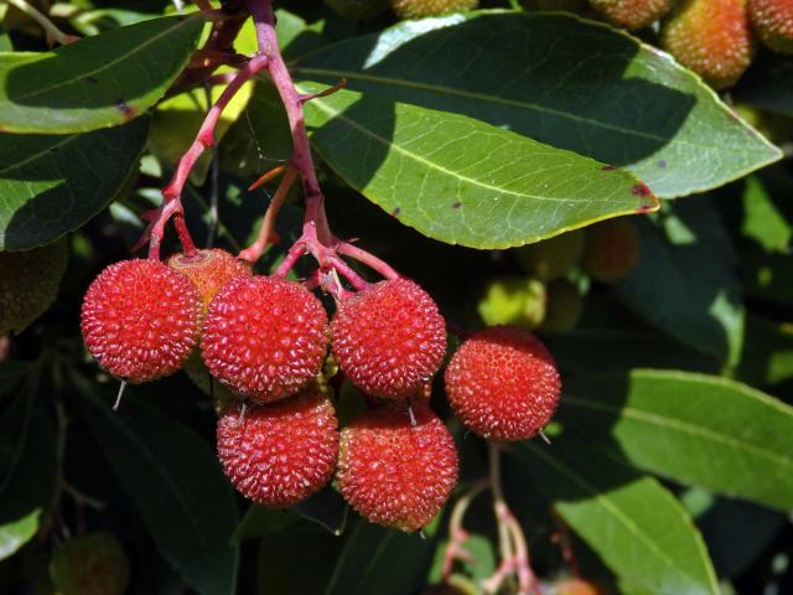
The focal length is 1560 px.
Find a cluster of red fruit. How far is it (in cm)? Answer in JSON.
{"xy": [294, 383], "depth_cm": 23.7}
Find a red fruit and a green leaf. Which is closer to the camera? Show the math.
Red fruit: at (397, 465), depth ≈ 24.8 cm
Green leaf: at (556, 91), depth ≈ 29.8 cm
Comparison: 24.8 < 29.8
Answer: red fruit
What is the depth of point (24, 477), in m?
0.34
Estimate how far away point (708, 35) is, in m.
0.31
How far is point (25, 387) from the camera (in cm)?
35.7
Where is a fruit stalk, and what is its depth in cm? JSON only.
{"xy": [188, 164], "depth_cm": 25.1}
